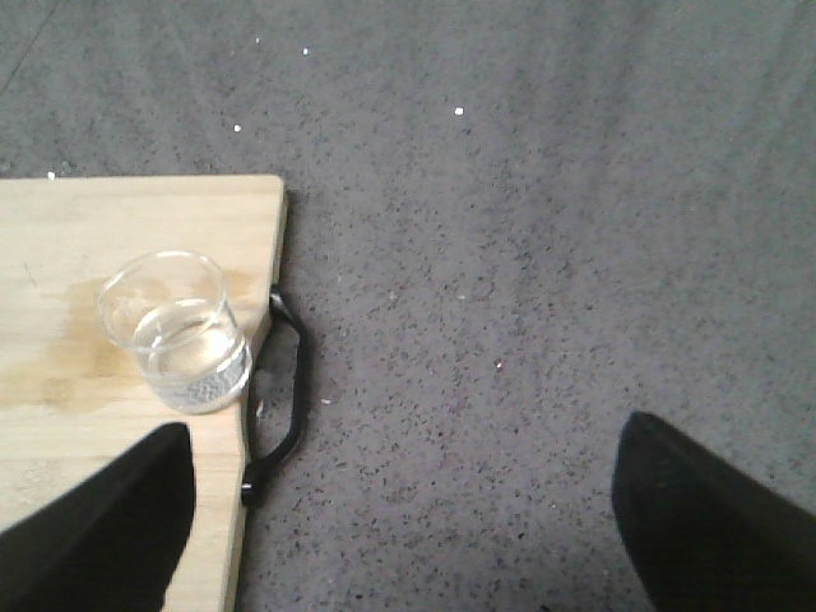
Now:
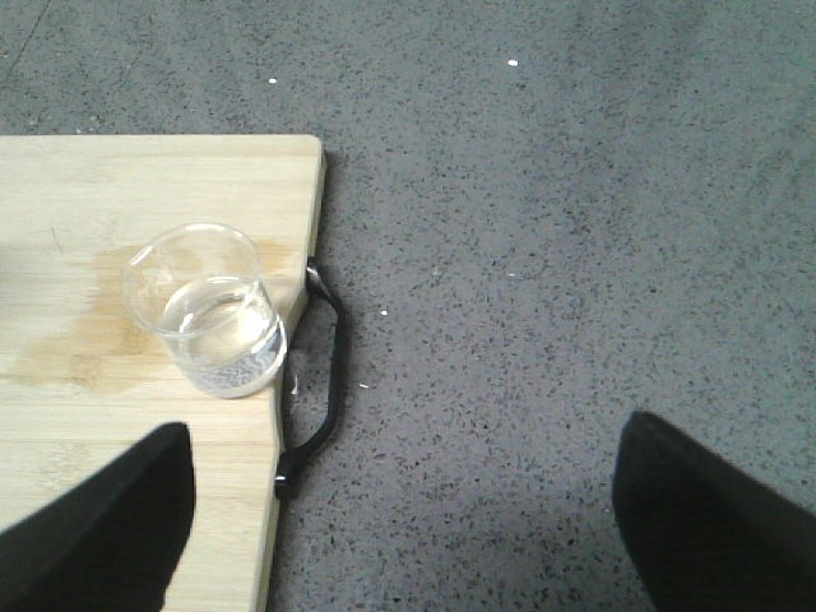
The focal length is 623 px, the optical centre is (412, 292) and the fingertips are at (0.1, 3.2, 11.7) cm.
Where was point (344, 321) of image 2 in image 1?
[307, 343]
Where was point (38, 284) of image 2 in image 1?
[11, 315]
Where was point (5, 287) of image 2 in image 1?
out of view
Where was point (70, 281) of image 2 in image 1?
[43, 311]
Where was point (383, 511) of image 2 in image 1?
[345, 516]
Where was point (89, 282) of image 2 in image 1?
[62, 312]
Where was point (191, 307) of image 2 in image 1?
[161, 329]
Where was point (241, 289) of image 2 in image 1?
[207, 312]
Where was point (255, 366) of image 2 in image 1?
[222, 383]
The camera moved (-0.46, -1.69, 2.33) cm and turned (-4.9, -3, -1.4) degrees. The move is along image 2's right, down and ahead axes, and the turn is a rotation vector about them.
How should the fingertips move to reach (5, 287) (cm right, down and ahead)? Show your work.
Same point in image 1: out of view, so can't triangulate
Estimated depth ≈ 29.8 cm
Right of the camera ≈ -19.3 cm
Down from the camera ≈ -0.3 cm
Offset = (right, down, depth) - fingertips = (-19.3, -0.3, 29.8) - (0.1, 3.2, 11.7) = (-19.4, -3.5, 18.1) cm
Between the fingers? no
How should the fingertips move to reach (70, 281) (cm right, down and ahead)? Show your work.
Same point in image 1: (43, 311)
Lens distortion: small
Corrected for the turn = (43, 311) rotated by (4.9, 3, 1.4) degrees = (86, 249)
Parallax in y = 249 - 281 = -32 px
Pixels from centre = 249 - 292 = -43 px
Depth = (focal length * move down - pixels from centre * move ahead) / parallax = (623 * (-1.69) - (-43) * 2.33) / (-32) = (-1052.87 - (-100.19)) / (-32) = -952.68 / (-32) = 29.8 cm
Right of the camera ≈ -16.2 cm
Down from the camera ≈ -0.6 cm
Offset = (right, down, depth) - fingertips = (-16.2, -0.6, 29.8) - (0.1, 3.2, 11.7) = (-16.3, -3.8, 18.1) cm
Between the fingers? no
